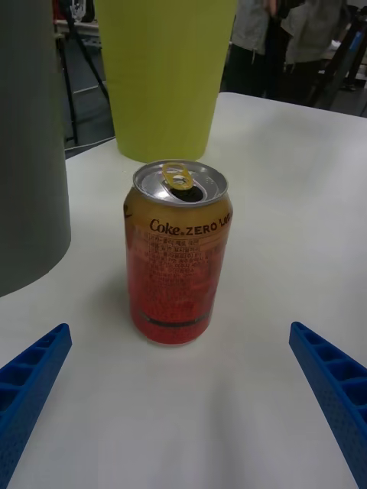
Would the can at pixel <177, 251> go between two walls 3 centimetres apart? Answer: No.
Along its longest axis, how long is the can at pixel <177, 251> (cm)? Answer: The length of the can at pixel <177, 251> is about 13.2 centimetres.
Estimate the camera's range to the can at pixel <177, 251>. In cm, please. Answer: From the lens, the can at pixel <177, 251> is about 16.8 centimetres away.
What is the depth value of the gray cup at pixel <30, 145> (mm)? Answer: The gray cup at pixel <30, 145> lies at roughly 212 millimetres from the camera.
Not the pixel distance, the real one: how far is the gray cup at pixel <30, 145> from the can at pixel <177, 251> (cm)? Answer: The real-world distance between the gray cup at pixel <30, 145> and the can at pixel <177, 251> is approximately 13.6 centimetres.
